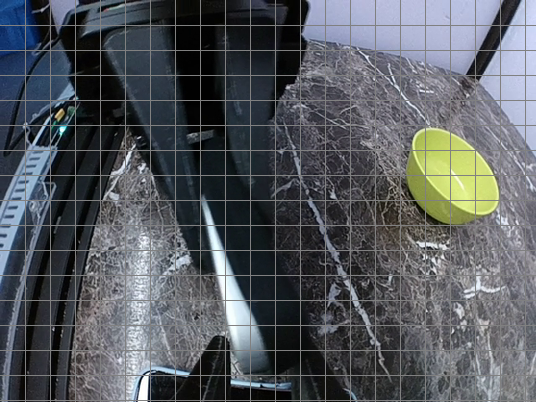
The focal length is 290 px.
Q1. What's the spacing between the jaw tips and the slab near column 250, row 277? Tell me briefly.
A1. My estimate: 4.7 cm.

